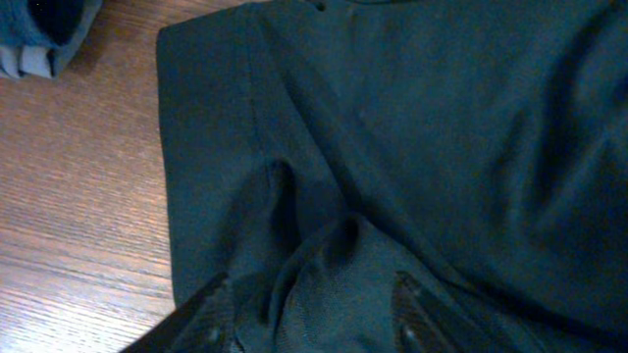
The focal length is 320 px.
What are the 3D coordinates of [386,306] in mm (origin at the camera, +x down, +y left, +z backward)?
(65, -36, -161)

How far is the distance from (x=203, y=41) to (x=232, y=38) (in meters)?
0.02

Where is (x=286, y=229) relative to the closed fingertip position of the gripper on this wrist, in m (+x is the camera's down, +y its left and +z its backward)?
(-0.003, 0.016, -0.090)

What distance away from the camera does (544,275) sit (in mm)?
182

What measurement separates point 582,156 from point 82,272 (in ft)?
1.00

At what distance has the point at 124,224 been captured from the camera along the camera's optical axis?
192mm

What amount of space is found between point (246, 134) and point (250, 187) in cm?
3.3

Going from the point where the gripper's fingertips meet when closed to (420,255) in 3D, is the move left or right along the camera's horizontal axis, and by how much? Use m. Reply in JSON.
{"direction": "right", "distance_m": 0.062}

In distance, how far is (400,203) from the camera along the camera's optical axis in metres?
0.19

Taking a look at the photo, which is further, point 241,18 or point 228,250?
point 241,18

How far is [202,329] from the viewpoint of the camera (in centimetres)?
7.2

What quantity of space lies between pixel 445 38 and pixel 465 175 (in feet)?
0.29

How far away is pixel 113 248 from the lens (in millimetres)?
189

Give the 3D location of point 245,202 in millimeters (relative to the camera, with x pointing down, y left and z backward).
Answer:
(15, 41, -190)

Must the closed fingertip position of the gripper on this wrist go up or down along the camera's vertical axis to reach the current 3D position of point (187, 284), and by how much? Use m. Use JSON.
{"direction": "down", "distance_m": 0.029}

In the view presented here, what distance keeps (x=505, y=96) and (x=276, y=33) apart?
150mm

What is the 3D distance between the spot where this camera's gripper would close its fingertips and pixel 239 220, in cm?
10.3

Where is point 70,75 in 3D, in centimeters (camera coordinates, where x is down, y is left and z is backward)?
(-6.7, 16.0, -20.5)

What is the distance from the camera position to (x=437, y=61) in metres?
0.20

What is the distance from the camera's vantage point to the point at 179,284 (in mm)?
184

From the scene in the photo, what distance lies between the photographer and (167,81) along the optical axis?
0.669 ft

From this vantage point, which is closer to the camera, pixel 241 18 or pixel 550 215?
pixel 550 215

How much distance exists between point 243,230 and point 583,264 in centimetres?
19.7

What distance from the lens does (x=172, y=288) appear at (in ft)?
0.61
